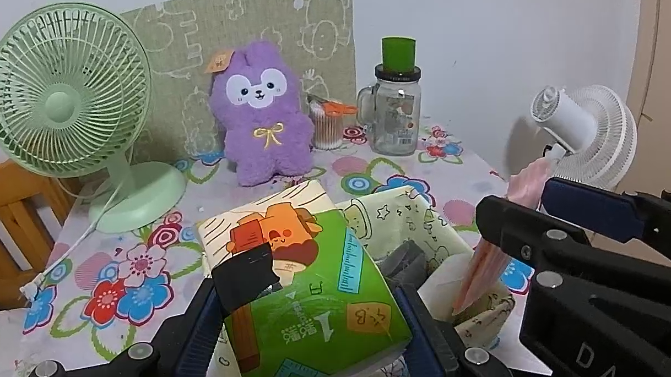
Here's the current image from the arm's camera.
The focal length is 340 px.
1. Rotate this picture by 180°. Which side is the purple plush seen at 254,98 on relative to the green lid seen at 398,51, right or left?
Right.
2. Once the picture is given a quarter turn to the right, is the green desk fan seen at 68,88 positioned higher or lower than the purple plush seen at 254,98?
Higher.
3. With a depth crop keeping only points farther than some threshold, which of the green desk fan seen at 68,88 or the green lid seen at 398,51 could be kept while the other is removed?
The green lid.
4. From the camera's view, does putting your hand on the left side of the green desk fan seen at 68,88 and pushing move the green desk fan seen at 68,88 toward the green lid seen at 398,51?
Yes.
